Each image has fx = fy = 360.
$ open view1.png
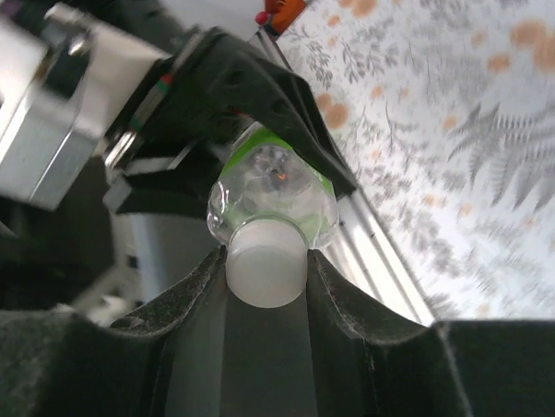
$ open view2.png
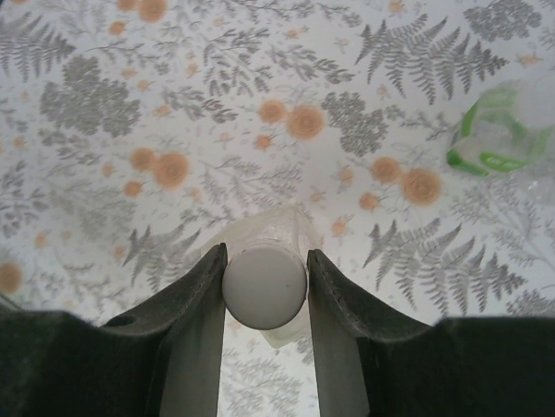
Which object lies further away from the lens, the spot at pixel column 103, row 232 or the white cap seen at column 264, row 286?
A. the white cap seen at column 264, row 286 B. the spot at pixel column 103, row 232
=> B. the spot at pixel column 103, row 232
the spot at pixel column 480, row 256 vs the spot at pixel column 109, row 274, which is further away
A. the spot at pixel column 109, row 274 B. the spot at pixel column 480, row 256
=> A. the spot at pixel column 109, row 274
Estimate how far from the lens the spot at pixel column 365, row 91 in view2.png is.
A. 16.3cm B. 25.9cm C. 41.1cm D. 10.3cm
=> C. 41.1cm
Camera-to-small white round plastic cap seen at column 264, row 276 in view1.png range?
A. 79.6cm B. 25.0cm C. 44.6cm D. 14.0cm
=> D. 14.0cm
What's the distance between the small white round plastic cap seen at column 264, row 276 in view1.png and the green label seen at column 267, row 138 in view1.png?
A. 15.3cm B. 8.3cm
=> B. 8.3cm
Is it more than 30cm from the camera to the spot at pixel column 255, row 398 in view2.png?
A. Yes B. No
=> A. Yes
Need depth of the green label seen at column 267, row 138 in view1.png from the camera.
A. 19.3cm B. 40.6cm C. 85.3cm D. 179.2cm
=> A. 19.3cm
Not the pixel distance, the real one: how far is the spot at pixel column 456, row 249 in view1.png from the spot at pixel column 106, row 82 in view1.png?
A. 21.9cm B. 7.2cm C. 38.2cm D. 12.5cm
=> C. 38.2cm
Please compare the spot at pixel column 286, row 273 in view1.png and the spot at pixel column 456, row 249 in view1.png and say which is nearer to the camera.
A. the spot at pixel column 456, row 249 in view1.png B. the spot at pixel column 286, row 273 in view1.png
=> B. the spot at pixel column 286, row 273 in view1.png
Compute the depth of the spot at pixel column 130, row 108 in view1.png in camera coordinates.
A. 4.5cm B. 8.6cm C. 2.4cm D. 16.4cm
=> D. 16.4cm
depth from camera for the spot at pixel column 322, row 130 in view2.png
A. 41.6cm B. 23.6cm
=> A. 41.6cm
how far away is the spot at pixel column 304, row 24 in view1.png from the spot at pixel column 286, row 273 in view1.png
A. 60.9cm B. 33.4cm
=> A. 60.9cm
